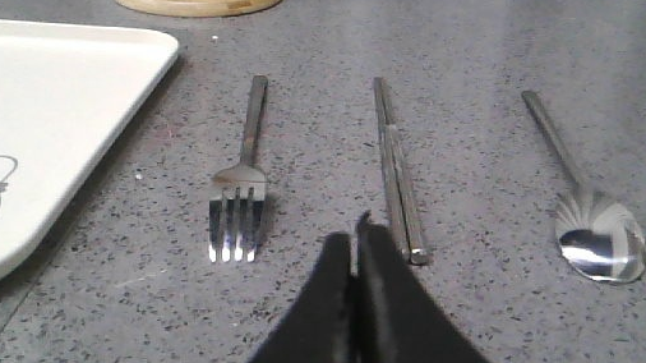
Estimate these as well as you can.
An arrow drawn on the photo from the spoon located at (599,234) to the fork located at (239,185) points which way horizontally, right or left?
Left
A pointer held at the fork located at (239,185) should indicate the spoon located at (599,234). Which way in the image does it aim horizontally, left or right?
Right
Assuming x increases rightward, does the white plate located at (40,96) have a larger x-coordinate than the image's centre pixel?
No
